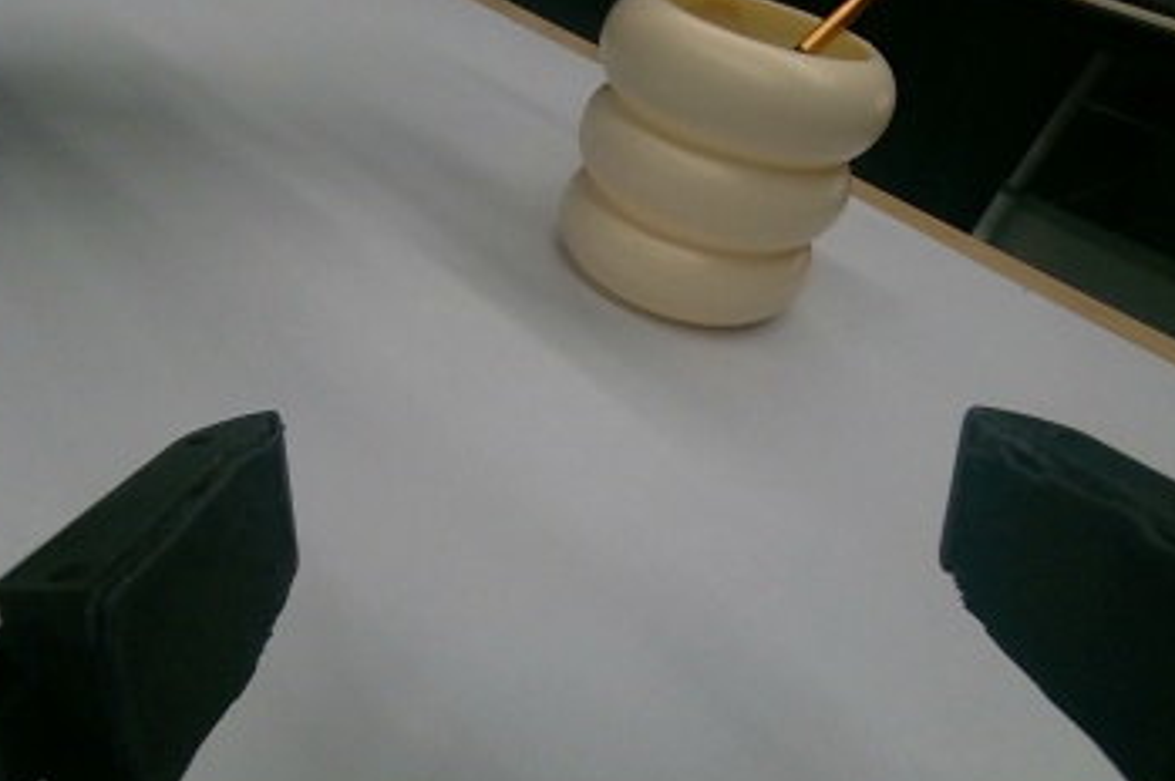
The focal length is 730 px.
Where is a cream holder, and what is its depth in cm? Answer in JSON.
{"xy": [732, 119], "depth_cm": 22.4}
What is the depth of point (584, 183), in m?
0.278
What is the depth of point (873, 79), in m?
0.230
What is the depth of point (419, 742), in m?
0.142
